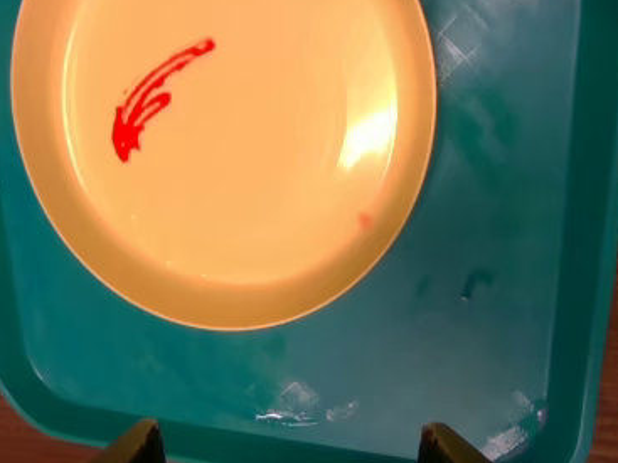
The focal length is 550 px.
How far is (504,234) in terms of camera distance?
218mm

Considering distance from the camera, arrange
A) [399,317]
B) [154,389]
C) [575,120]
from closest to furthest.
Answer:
[575,120] < [399,317] < [154,389]

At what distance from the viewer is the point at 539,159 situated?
0.209 meters

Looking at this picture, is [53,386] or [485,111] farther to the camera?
[53,386]

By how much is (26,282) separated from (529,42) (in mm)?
272

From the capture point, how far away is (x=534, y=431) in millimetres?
231

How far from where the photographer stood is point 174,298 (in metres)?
0.254

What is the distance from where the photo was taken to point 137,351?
0.929 ft

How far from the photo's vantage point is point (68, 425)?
293 millimetres

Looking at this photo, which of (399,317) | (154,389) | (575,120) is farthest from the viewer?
(154,389)

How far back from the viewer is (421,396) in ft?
0.794

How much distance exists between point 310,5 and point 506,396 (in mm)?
179

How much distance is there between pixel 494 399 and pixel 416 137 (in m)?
0.116

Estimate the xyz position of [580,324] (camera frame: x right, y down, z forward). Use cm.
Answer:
(10.3, 3.6, 21.0)

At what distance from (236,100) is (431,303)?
0.120m

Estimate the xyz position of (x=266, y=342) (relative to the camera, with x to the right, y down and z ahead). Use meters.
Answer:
(-0.020, 0.053, 0.259)

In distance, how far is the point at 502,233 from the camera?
21.8 cm

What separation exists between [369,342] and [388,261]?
0.039 m

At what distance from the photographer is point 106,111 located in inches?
9.97

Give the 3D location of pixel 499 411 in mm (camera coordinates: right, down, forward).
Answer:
(81, 77, 234)

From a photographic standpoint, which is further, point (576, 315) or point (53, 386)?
point (53, 386)

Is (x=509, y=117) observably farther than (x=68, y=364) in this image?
No

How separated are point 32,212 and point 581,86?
0.858 feet
